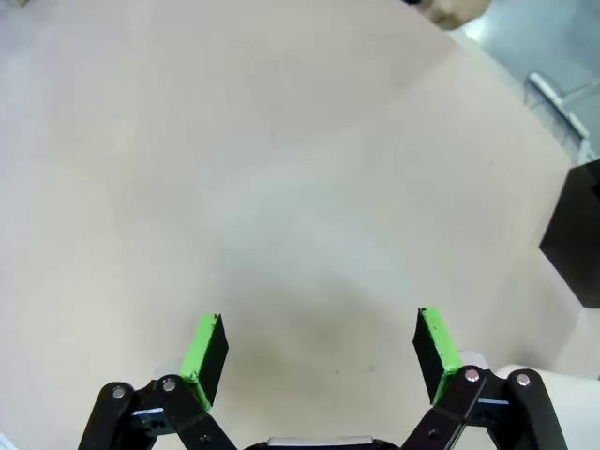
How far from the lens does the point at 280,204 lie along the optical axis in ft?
0.823

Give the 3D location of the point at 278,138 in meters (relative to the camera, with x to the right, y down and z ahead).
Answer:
(-0.016, -0.072, 0.256)

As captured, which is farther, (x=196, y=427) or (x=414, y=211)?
(x=414, y=211)

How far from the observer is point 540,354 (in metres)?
0.267

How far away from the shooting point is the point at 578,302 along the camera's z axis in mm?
279

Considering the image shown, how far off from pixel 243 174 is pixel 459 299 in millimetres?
202

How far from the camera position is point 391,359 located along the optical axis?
0.250m

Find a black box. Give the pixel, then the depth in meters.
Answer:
[577,235], 0.232 meters

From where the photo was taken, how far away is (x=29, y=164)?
22.9 cm

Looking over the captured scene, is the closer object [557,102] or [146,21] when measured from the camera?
[146,21]

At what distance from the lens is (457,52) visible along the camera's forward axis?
0.285 metres

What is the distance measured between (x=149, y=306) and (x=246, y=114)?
164mm

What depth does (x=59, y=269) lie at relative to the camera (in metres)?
0.226

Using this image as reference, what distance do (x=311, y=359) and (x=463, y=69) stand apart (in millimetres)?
300

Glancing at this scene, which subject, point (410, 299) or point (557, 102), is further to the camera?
point (557, 102)

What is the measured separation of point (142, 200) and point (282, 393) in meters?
0.180

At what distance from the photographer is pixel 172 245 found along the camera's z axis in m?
0.239

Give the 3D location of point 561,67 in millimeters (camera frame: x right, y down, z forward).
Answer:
(1499, -951, 1371)
